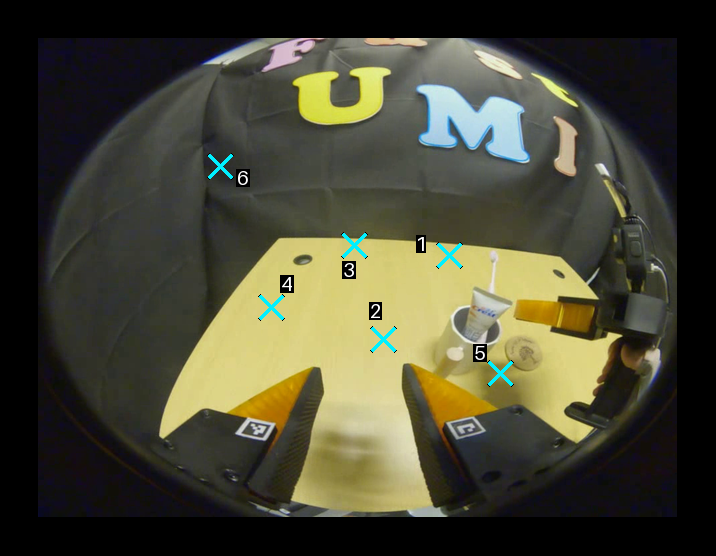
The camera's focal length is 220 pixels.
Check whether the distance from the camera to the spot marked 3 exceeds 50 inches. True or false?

False

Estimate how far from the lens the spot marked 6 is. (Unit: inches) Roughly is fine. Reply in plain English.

Estimated at 23 inches.

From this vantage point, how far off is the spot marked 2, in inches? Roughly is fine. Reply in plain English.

Roughly 16 inches.

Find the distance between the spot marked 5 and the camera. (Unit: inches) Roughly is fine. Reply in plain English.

12 inches from the camera.

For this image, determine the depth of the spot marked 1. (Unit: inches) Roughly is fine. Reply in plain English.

About 27 inches.

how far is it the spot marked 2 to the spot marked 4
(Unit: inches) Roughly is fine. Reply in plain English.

Around 11 inches, point to point.

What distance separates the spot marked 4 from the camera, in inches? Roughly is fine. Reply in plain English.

Approximately 19 inches.

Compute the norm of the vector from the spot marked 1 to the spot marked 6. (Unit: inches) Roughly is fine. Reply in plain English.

About 38 inches, straight-line.

